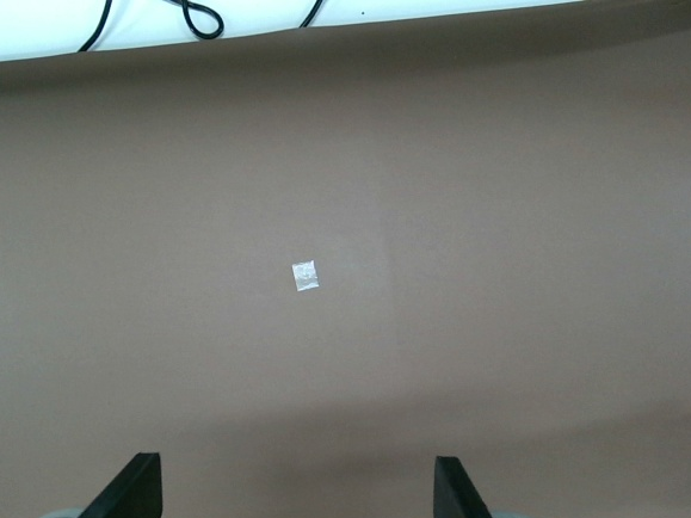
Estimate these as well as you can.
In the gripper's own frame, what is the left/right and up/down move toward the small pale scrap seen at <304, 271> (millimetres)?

16 millimetres left, 54 millimetres up

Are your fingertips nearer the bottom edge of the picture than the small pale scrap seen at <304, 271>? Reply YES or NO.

YES

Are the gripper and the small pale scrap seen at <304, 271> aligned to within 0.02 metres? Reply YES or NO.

NO

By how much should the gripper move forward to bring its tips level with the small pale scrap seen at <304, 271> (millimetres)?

347 millimetres

